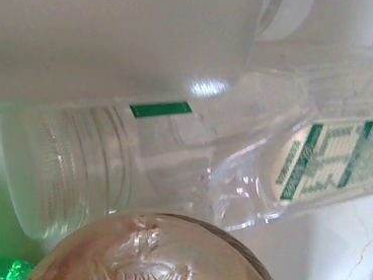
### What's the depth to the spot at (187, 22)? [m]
It's 0.153 meters away.

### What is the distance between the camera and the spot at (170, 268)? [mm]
Looks like 73 millimeters.

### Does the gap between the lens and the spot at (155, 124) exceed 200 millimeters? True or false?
false

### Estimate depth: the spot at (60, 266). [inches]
Roughly 2.9 inches.

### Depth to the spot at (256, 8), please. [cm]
About 17.1 centimeters from the camera.

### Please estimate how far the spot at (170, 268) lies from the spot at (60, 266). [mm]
It comes to 21 millimeters.

